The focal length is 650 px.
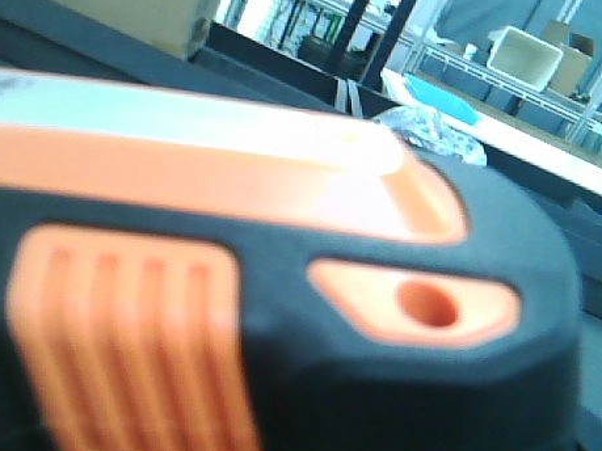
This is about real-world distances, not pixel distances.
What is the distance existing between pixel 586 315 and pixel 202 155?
30.10 inches

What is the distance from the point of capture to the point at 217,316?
0.06 m

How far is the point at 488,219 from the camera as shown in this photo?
0.08 metres

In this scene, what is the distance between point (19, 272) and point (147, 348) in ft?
0.04

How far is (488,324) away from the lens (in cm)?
6.1

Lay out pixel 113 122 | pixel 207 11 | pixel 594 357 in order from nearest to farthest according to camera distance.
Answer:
pixel 113 122
pixel 594 357
pixel 207 11

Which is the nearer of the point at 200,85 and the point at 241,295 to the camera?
the point at 241,295

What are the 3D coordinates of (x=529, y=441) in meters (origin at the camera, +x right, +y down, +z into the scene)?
(0.021, 0.020, 0.061)

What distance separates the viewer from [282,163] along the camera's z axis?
7.6 cm

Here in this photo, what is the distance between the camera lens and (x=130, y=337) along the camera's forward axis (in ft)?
0.20

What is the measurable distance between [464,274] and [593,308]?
75.0 centimetres

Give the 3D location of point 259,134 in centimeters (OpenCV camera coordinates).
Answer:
(-0.5, -1.2, 8.4)

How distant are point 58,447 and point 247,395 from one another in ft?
0.07

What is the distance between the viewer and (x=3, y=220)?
6.3 cm

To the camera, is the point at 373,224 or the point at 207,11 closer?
the point at 373,224

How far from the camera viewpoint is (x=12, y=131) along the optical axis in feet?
0.24

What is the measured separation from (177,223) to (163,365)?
1.4 cm

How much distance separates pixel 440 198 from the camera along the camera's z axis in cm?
8.1

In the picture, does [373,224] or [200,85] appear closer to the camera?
[373,224]

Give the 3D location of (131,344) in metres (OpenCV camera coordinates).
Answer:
(-0.016, 0.011, 0.060)

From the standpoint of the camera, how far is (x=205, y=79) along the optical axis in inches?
26.70

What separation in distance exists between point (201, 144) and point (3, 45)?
69.0cm

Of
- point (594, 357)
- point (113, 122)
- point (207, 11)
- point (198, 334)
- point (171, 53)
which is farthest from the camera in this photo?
point (207, 11)
